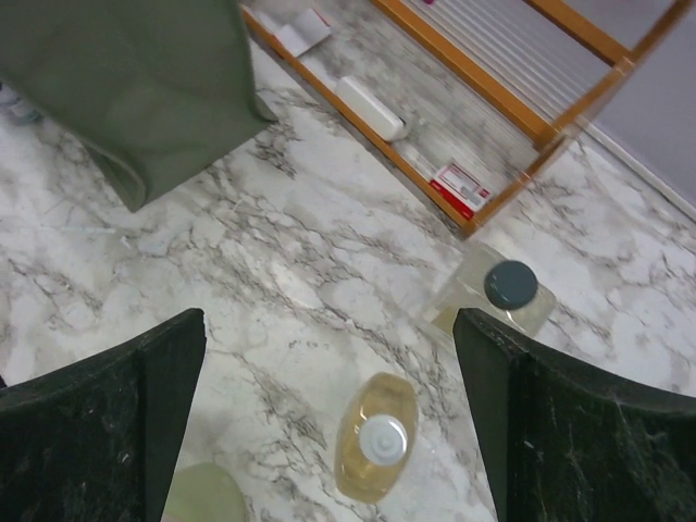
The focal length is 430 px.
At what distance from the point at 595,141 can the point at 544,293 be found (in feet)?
1.18

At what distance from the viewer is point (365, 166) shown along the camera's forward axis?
1.757 ft

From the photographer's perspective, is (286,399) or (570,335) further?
(570,335)

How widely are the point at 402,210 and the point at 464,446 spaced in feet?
0.88

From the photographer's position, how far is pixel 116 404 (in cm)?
9.1

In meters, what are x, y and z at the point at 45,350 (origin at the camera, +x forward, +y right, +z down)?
(0.447, -0.322, 0.093)

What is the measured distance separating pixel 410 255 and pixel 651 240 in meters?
0.30

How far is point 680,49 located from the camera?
1.470ft

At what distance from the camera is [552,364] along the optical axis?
0.09 metres

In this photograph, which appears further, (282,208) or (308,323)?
(282,208)

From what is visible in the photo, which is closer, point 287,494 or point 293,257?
point 287,494

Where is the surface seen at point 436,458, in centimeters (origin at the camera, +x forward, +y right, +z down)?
(42.7, 8.7, 19.6)

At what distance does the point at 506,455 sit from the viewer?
0.342 ft

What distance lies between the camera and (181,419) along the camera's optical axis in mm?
126

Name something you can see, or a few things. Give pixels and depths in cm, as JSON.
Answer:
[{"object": "white cap", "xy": [375, 435], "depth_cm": 26.2}]

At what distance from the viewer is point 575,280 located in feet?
1.63

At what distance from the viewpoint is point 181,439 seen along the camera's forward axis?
4.99 inches

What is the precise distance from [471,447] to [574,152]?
393mm
